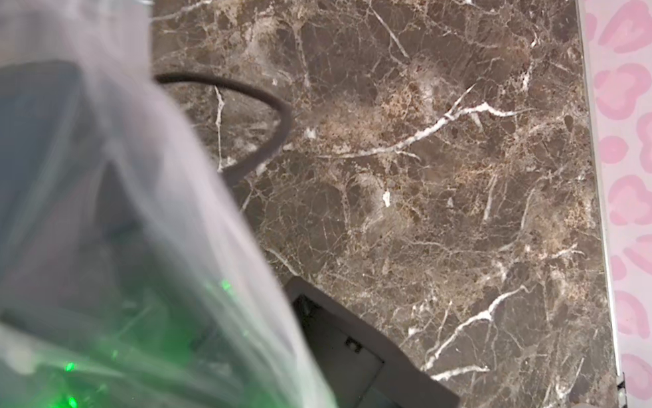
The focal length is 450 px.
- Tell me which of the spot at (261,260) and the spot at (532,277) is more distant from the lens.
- the spot at (532,277)
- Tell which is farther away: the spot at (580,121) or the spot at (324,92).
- the spot at (580,121)
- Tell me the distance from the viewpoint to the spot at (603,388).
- roughly 48.8 centimeters
